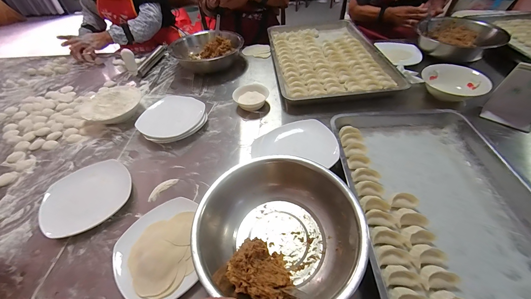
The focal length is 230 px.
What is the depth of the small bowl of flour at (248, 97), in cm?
72.0
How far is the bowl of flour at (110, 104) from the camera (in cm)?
70.7
